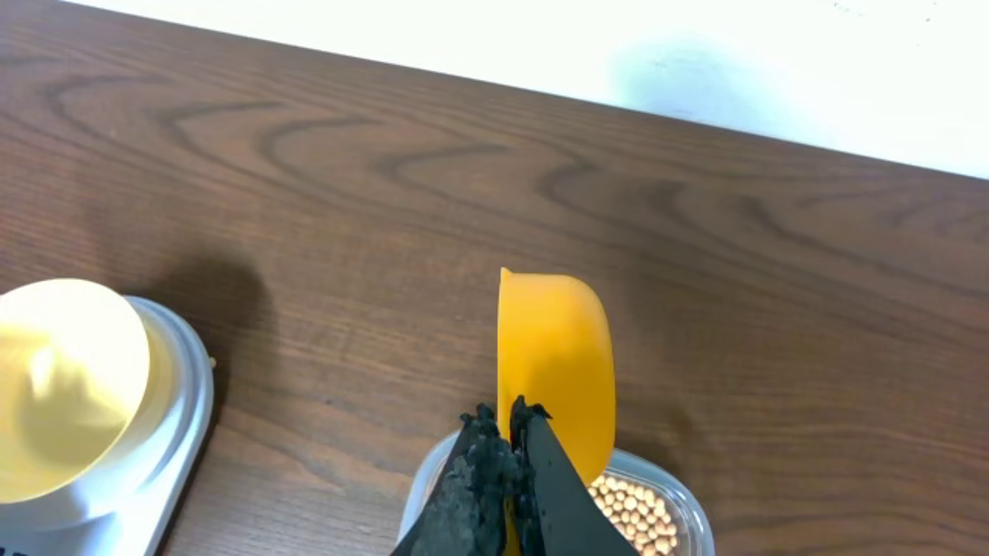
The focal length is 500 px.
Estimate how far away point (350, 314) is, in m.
0.373
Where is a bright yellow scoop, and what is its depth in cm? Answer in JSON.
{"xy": [553, 339], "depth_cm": 11.2}
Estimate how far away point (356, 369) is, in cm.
35.8
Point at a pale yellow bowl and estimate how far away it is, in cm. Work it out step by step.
Position in the image: (73, 339)
Opposite edges: (74, 280), (74, 478)
Apparent size = 478 - 280 = 198 px
Actual size: about 11.6 cm
Depth = focal length * actual size / apparent size = 500 * 11.6 / 198 = 29.3 cm
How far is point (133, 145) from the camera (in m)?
0.421
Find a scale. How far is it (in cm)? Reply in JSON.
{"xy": [108, 519], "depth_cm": 30.2}
